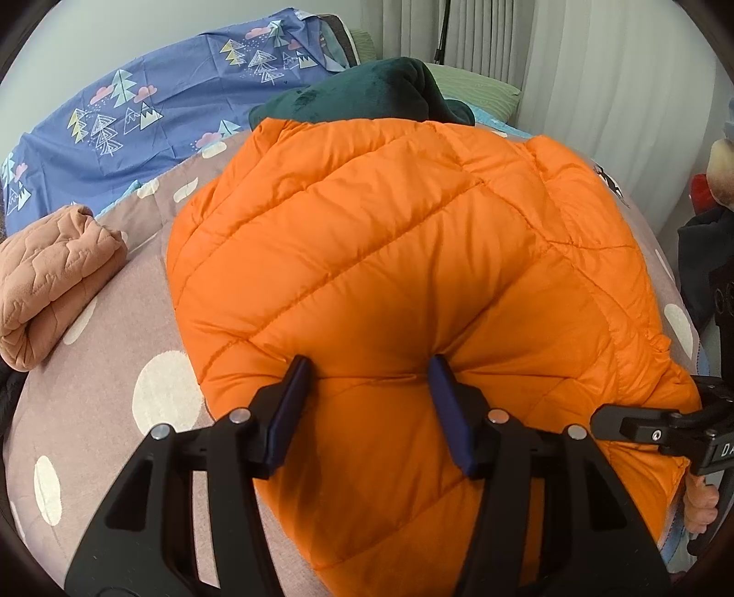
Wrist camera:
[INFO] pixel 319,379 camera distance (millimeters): 112
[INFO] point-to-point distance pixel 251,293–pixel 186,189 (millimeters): 508
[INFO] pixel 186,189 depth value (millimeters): 458
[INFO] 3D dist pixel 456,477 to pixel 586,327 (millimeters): 89
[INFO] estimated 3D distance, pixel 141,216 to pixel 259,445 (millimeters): 613
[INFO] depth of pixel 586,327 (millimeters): 104
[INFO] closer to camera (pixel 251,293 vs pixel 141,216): pixel 251,293
